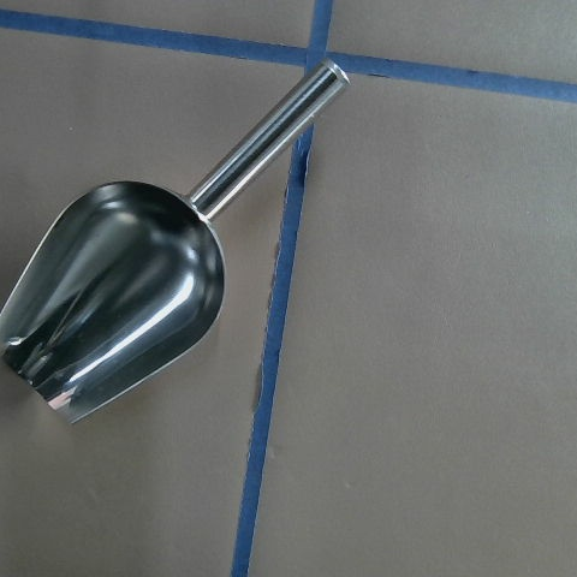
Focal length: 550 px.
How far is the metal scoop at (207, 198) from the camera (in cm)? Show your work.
True size: about 23.7 cm
Edge pixels: (27, 379), (338, 68)
Size in the image = sqrt((338 - 27)^2 + (379 - 68)^2) = 440 px
Depth = focal length * true size / size in the image = 550 * 23.7 / 440 = 29.6 cm
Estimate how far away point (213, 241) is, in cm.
28.1
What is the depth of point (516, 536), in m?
0.334
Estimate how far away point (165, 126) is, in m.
0.319
